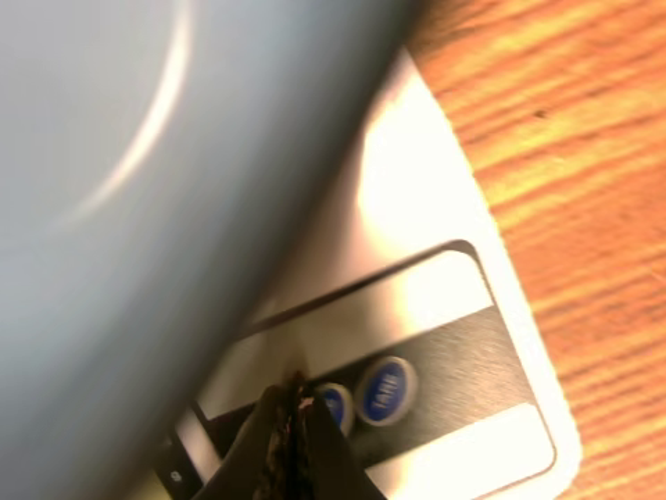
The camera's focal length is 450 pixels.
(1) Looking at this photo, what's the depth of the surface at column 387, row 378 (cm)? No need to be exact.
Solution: Approximately 10 centimetres
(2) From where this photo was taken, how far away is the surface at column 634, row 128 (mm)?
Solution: Approximately 117 millimetres
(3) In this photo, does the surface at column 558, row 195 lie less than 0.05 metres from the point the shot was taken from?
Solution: No
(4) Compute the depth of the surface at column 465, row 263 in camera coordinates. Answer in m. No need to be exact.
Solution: Approximately 0.10 metres
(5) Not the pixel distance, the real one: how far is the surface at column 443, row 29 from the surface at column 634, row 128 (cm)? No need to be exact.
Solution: Approximately 5 centimetres
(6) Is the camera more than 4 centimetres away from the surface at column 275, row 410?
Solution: Yes
